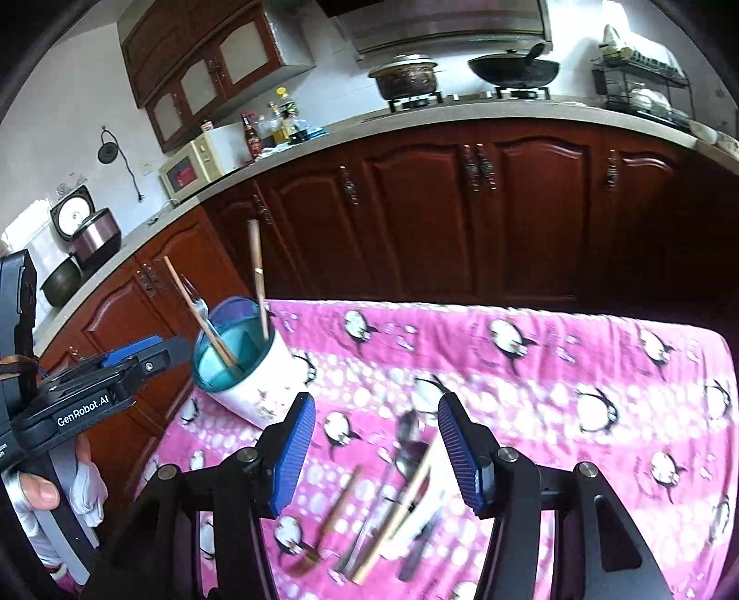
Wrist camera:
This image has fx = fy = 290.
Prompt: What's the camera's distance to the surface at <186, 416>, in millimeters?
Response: Around 397 mm

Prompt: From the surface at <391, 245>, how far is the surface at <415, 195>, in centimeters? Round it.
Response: Around 22 cm

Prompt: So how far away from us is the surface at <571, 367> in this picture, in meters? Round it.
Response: Around 0.25 m

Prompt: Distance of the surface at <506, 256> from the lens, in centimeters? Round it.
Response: Around 86 cm

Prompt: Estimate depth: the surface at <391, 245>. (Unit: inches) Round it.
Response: Around 39 in

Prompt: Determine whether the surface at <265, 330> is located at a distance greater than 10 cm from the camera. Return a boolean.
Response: True

